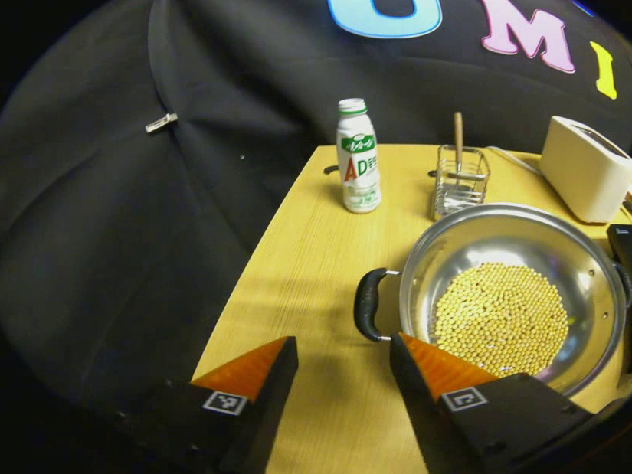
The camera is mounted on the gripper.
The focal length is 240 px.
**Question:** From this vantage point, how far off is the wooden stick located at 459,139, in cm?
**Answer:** Around 34.2 centimeters.

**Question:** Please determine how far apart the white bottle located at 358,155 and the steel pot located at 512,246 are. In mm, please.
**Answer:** Around 265 millimeters.

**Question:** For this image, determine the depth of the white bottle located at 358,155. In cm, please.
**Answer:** Around 32.4 centimeters.

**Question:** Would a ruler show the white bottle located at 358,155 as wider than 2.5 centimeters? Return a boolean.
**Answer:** True

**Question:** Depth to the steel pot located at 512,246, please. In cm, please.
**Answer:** Around 28.3 centimeters.

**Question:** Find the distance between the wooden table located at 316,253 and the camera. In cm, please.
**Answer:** Around 33.6 centimeters.

